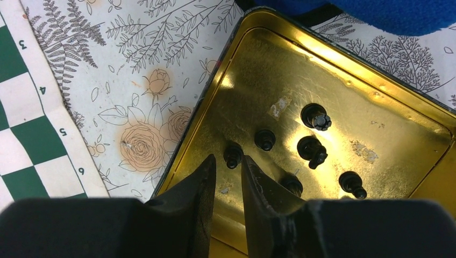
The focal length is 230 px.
Relative to the TCP, is the gold tin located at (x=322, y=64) off to the right?
=> yes
does the upright black pawn fall within 2 cm of gripper tips
=> no
